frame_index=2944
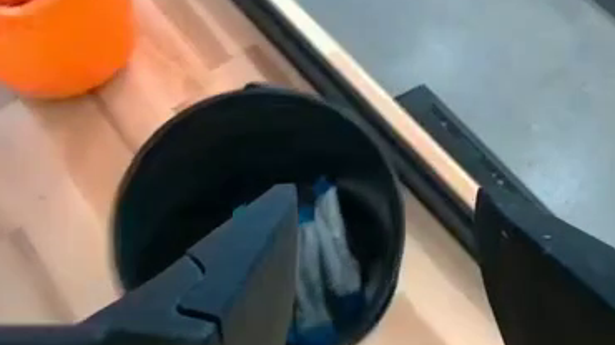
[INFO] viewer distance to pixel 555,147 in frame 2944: 1.29 m
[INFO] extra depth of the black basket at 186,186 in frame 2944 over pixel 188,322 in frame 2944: 0.27 m
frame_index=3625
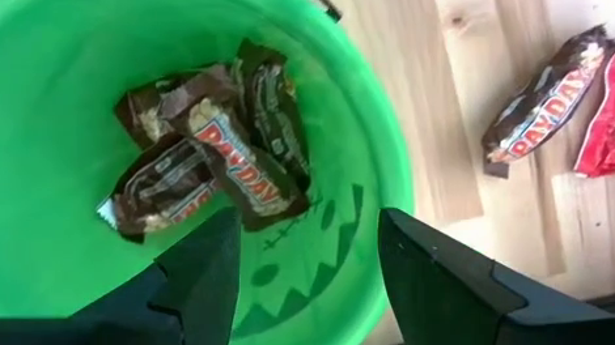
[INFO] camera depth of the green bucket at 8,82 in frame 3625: 0.14 m
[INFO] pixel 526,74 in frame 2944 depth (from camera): 1.38 m
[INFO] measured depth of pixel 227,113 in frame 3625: 0.20 m
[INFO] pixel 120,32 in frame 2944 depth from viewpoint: 0.40 m
